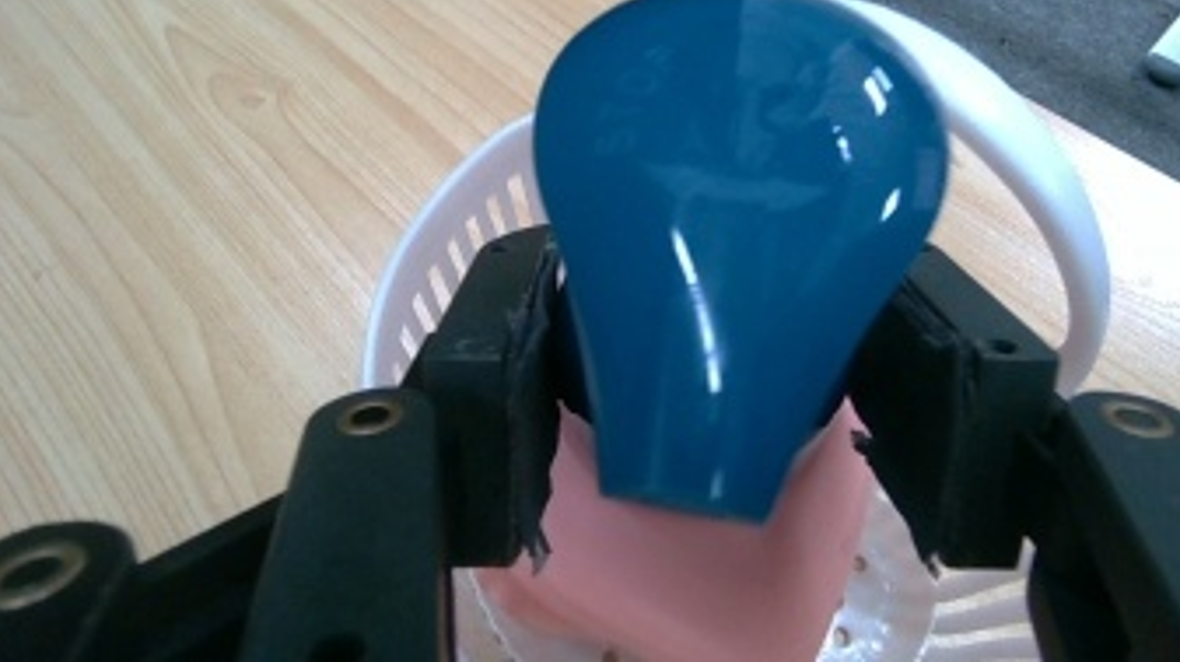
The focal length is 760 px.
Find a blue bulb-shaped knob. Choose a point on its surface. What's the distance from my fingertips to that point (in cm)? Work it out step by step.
Where the fingertips would meet: pixel (695, 299), depth ≈ 11.2 cm
Blue bulb-shaped knob: pixel (744, 131), depth ≈ 7.5 cm
Forward = object depth − fingertip depth = 7.5 − 11.2 = -3.7 cm
Right of the fingertips ≈ 0.2 cm
Down from the fingertips ≈ -1.9 cm
Distance = √(forward² + right² + down²) = √((-3.7)² + 0.2² + (-1.9)²) = 4.2 cm
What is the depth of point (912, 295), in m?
0.086
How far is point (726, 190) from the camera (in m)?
0.073
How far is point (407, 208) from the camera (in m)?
0.261
